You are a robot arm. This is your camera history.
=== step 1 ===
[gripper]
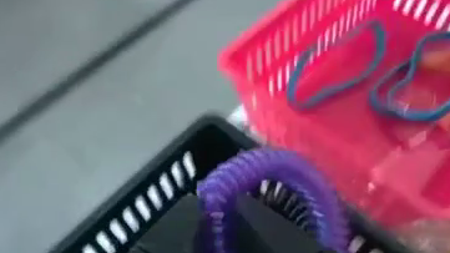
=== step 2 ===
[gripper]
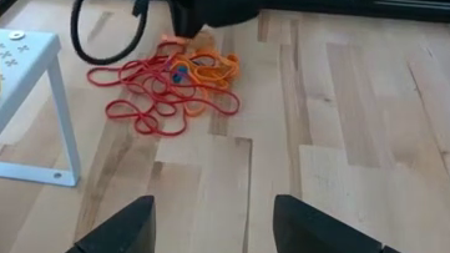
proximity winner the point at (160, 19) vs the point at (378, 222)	The point at (378, 222)
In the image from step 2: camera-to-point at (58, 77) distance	0.27 metres
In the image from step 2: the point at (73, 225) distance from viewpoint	0.30 metres
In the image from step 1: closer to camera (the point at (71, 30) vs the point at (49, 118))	The point at (49, 118)
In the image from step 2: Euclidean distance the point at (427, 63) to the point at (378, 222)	0.27 metres
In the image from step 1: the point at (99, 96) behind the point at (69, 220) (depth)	0.31 metres
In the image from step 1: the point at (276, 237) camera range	0.08 metres
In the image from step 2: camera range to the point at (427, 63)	0.52 metres
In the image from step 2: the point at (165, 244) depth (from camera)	0.30 metres
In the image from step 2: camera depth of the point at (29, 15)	0.55 metres
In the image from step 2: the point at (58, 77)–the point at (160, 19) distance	0.31 metres
